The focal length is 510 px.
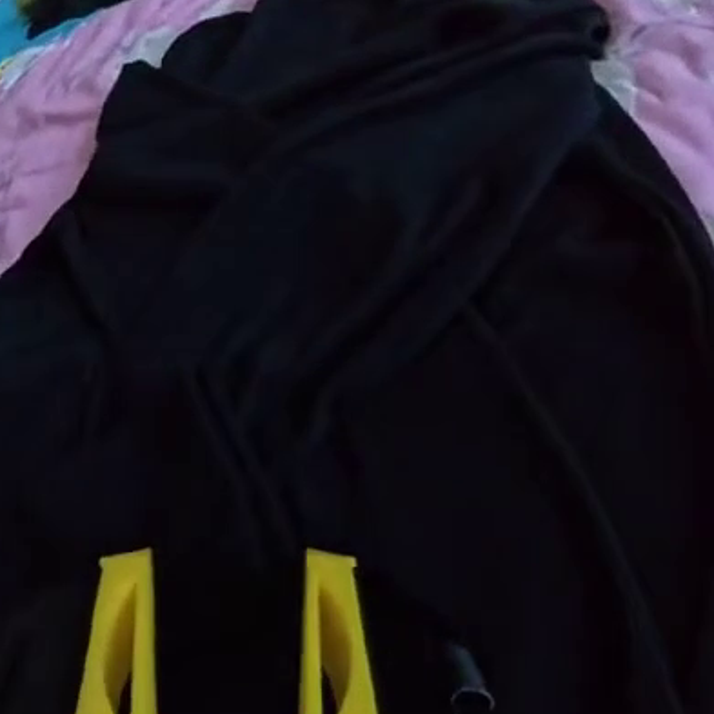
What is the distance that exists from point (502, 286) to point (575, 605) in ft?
0.420

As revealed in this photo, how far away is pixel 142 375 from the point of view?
24.0 cm

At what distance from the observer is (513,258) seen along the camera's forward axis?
0.747 feet

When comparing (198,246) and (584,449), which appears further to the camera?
(198,246)

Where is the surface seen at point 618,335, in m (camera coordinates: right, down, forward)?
(0.103, -0.015, 0.200)

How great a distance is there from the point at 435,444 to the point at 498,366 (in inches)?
1.59

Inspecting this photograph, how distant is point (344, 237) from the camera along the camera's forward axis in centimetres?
25.1

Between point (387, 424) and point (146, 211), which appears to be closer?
point (387, 424)

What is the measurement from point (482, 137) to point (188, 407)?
203mm

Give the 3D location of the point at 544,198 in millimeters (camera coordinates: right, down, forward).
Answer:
(87, -76, 240)

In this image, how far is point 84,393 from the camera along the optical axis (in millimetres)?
247

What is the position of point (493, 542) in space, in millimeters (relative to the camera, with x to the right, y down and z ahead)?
(50, 61, 174)

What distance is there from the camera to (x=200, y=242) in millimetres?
268

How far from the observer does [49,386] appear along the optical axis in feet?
0.832

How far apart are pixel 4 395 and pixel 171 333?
0.116 meters

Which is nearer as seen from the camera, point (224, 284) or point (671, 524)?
point (671, 524)

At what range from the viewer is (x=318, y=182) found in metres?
0.273

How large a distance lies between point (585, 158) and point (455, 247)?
89 mm

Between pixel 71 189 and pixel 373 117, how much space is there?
0.252 meters

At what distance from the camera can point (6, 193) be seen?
428 mm

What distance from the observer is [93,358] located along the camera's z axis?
0.258 meters
